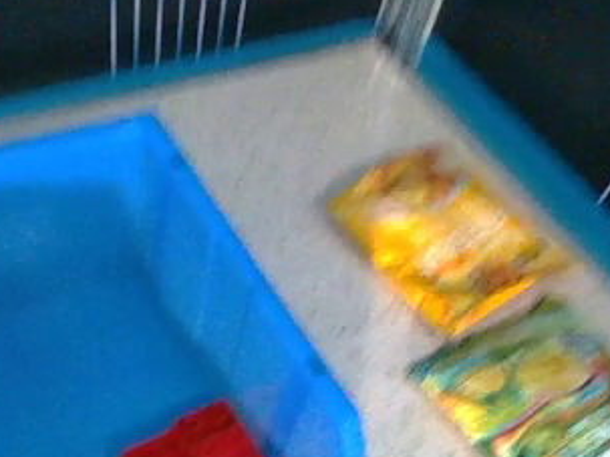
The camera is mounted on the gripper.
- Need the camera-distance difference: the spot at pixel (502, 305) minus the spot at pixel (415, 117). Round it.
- about -13 cm
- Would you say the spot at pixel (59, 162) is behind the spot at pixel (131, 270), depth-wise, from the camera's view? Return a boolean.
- false
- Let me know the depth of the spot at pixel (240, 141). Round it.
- about 59 cm
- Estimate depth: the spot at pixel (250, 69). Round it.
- about 66 cm
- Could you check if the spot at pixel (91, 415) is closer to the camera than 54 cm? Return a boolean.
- true
